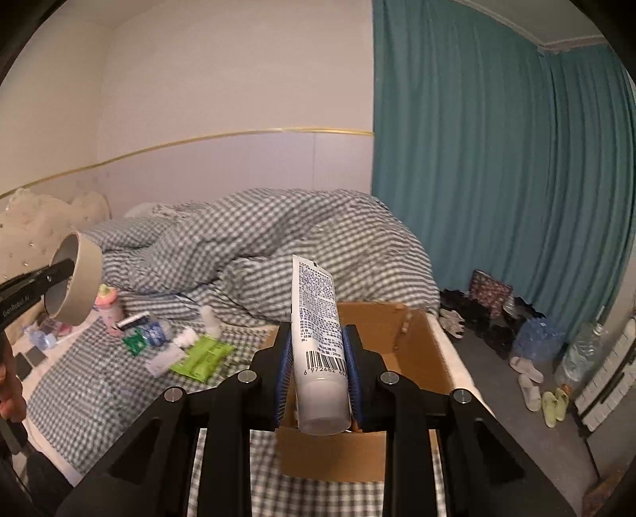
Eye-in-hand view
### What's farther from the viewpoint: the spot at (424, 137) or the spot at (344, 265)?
The spot at (424, 137)

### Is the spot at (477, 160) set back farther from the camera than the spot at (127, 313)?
Yep

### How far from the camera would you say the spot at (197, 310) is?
653 millimeters

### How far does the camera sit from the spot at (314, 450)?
238 millimeters

